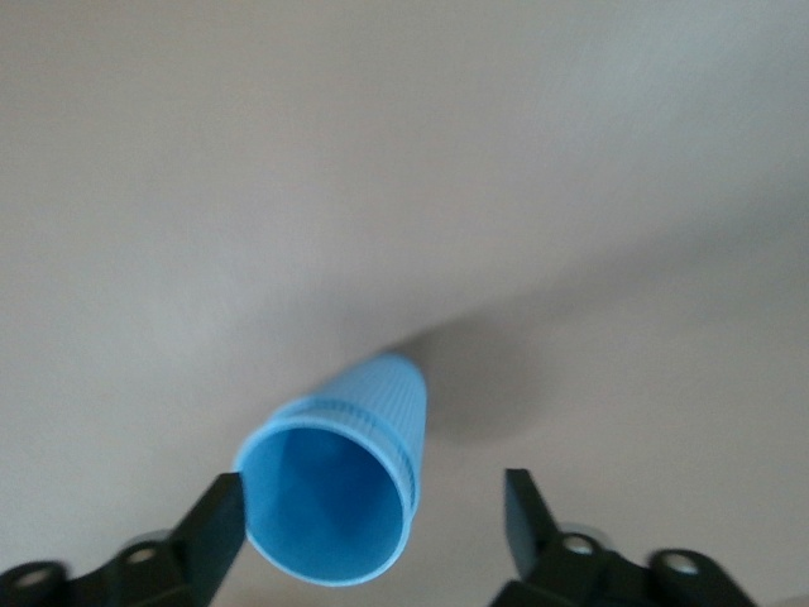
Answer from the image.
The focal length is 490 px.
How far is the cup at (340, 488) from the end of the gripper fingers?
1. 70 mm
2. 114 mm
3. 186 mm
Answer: 2
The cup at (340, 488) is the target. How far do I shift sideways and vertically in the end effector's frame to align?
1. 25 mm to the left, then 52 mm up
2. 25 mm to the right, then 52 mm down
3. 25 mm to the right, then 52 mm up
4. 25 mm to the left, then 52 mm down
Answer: 4
